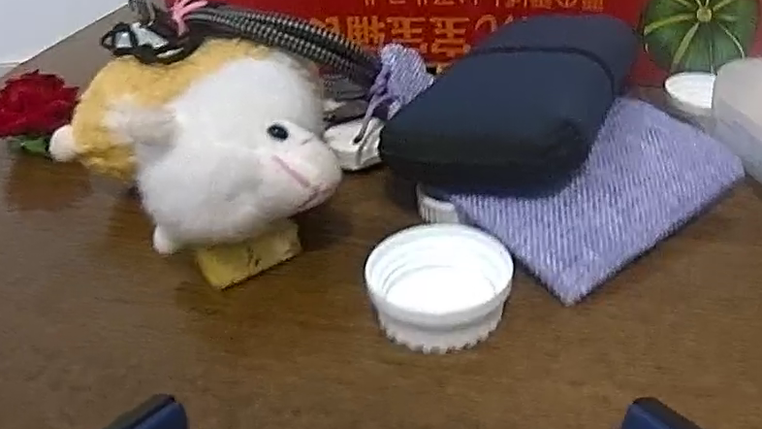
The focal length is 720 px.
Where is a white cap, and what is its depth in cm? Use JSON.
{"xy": [439, 288], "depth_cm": 20.2}
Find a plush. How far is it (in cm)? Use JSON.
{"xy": [214, 146], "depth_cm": 20.9}
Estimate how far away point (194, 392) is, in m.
0.195
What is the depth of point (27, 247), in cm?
26.8
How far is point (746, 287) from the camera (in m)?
0.215
